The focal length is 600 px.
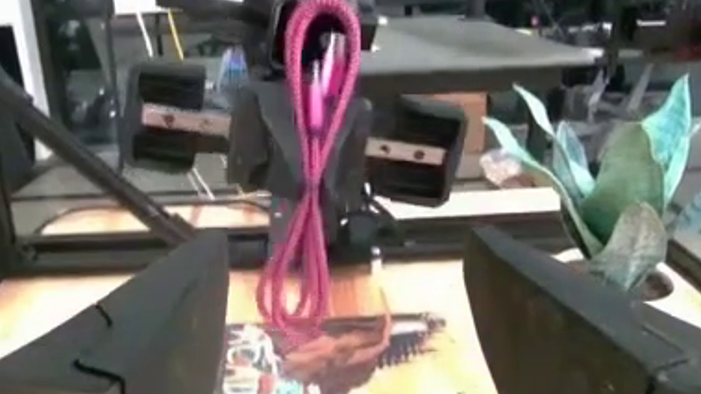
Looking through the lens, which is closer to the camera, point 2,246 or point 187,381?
point 187,381

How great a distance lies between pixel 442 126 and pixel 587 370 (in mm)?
285

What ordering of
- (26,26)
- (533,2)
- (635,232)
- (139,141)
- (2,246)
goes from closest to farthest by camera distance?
(139,141) < (635,232) < (2,246) < (26,26) < (533,2)

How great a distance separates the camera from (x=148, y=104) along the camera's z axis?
30.6cm

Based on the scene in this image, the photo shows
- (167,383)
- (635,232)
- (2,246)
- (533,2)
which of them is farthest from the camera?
(533,2)

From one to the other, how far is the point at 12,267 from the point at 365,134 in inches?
20.05

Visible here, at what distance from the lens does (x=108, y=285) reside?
2.035 feet

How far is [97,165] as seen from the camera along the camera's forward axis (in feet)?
1.967

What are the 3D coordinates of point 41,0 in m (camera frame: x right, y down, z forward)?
(-1.772, -1.121, 3.192)

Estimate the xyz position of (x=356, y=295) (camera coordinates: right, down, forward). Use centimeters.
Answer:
(0.4, 9.6, 60.6)

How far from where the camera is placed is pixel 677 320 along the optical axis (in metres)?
0.073

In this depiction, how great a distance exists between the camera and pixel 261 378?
48.8cm

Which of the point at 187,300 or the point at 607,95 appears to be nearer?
the point at 187,300

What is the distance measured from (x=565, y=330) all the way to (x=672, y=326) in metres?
0.012

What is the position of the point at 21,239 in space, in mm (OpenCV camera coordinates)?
(-374, 49, 652)

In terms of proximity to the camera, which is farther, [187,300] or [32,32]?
[32,32]

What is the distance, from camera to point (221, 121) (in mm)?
323

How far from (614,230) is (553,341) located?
1.313ft

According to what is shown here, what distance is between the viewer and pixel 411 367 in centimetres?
50.6

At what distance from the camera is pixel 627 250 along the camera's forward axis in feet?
1.503

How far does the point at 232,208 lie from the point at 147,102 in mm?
484

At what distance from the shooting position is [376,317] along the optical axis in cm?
57.1

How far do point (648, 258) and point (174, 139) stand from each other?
0.358 meters
